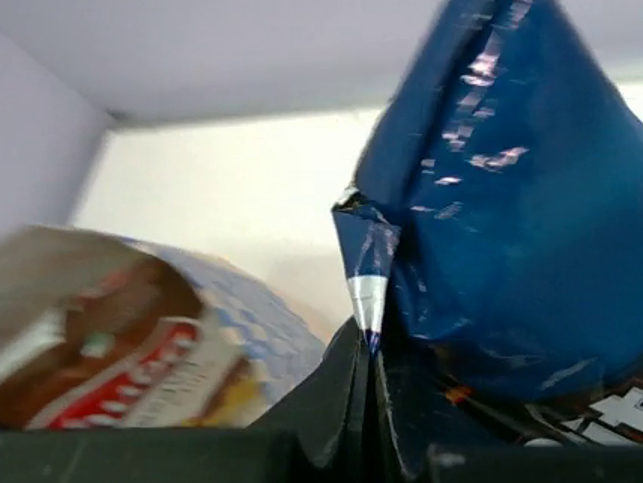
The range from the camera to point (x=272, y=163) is 27.1 inches.
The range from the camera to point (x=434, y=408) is 3.5 inches.
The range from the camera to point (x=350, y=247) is 4.8 inches.
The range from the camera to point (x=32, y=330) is 14.5 inches.
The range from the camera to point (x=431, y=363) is 4.8 inches.
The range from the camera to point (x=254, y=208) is 26.5 inches.
